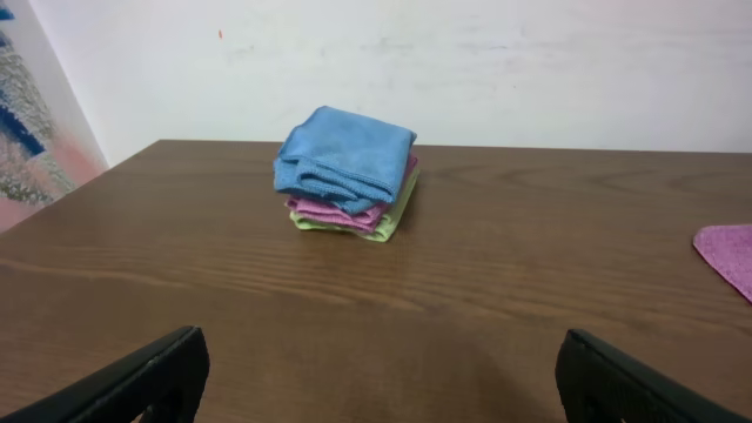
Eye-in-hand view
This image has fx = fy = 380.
Prompt: Is the Euclidean distance from the gripper fingertips to the blue cloth at (x=341, y=162) at most 0.2 m?
Response: no

Prompt: In the image, does the green cloth at (x=390, y=219) appear to the left of the gripper?
Response: no

Prompt: In the frame, is the purple cloth at (x=317, y=210) left or right of the gripper jaws?
Response: left

